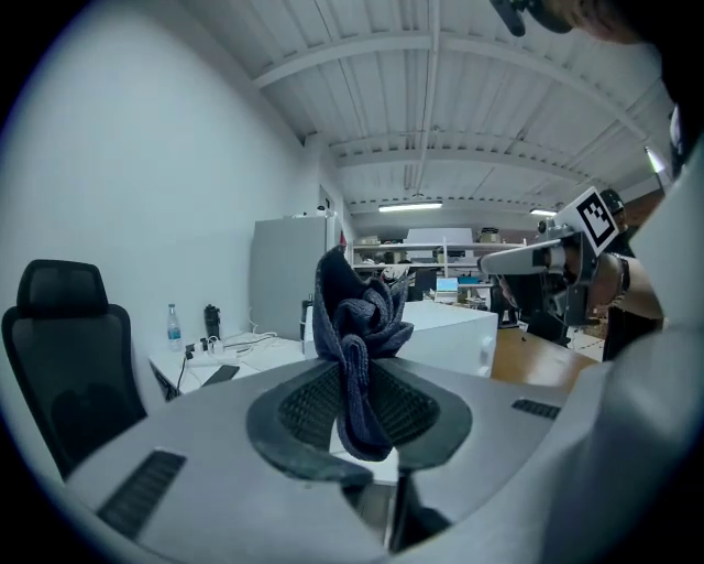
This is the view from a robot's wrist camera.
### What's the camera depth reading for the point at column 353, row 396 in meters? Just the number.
0.09

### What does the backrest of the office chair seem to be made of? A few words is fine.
Black mesh fabric

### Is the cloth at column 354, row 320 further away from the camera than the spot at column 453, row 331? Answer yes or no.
no

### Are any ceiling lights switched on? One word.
Yes

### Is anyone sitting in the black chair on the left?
No, the chair on the left is empty.

